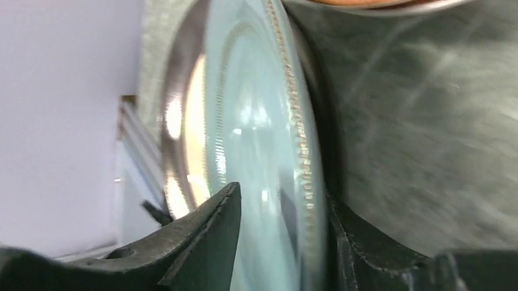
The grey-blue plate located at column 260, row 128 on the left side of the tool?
Yes.
